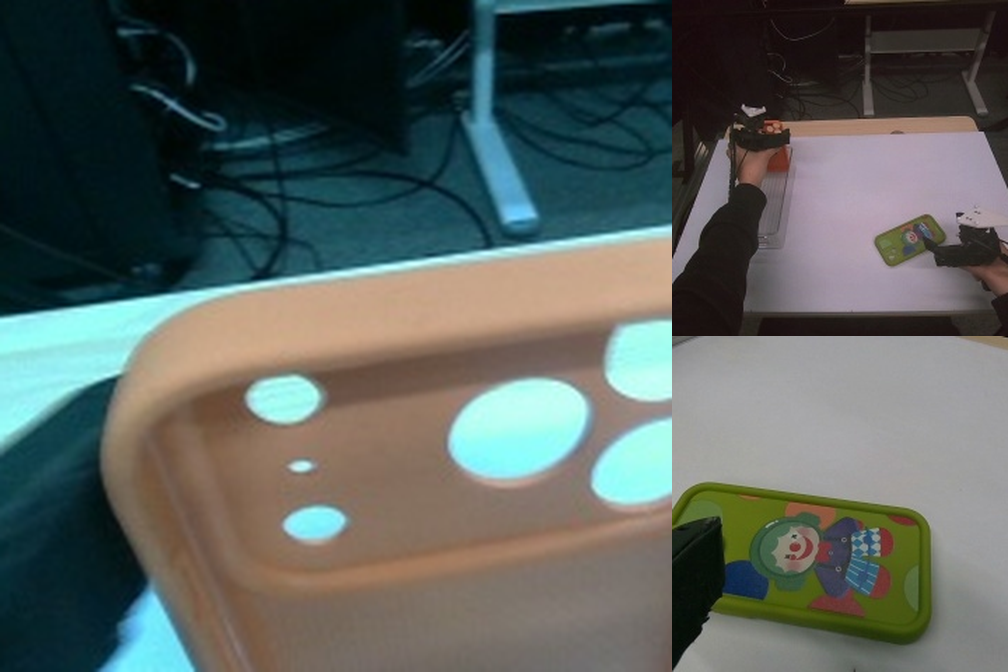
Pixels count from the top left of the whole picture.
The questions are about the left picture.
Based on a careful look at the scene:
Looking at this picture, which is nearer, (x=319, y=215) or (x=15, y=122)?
(x=15, y=122)

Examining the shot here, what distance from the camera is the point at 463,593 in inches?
3.73

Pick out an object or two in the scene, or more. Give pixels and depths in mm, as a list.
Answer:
- orange phone case (496,503): 86 mm

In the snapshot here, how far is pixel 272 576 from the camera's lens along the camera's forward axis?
91mm

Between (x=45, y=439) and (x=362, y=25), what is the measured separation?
129.9 centimetres

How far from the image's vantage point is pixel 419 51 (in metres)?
1.791

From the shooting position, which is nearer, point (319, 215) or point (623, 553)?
point (623, 553)

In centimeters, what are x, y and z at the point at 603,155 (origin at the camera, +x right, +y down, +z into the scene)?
(57.0, -38.6, 148.6)

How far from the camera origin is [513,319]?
0.203 ft

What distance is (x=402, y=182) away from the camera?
150.0cm

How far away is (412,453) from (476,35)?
1.523 meters

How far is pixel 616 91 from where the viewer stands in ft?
5.392

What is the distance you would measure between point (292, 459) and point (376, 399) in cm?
1.7

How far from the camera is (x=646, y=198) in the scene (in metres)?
1.376

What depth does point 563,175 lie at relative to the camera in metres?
1.456

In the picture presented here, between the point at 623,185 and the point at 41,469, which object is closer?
the point at 41,469

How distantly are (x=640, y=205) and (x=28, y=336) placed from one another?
4.234ft

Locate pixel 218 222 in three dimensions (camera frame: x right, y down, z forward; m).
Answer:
(-0.219, -0.220, 1.467)
